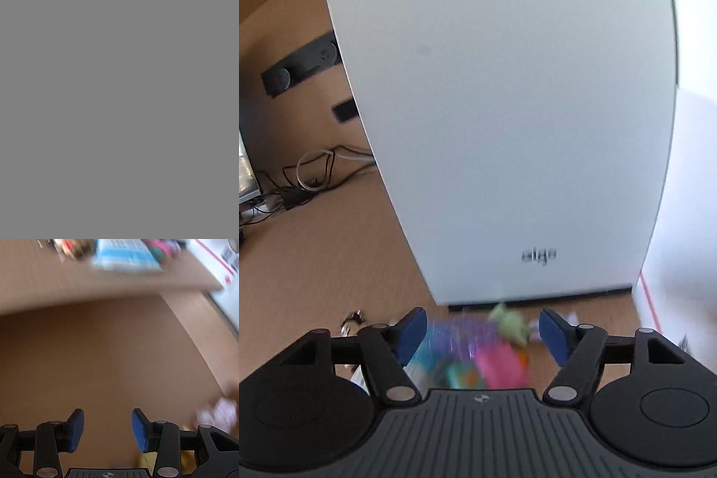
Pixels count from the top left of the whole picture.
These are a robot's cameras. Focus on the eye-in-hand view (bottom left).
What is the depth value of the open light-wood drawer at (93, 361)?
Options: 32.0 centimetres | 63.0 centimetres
32.0 centimetres
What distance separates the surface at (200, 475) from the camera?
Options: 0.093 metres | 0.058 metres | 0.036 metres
0.058 metres
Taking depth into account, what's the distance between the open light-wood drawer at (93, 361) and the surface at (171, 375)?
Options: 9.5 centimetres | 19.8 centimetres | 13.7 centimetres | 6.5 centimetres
13.7 centimetres
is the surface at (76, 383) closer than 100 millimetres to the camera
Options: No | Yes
No
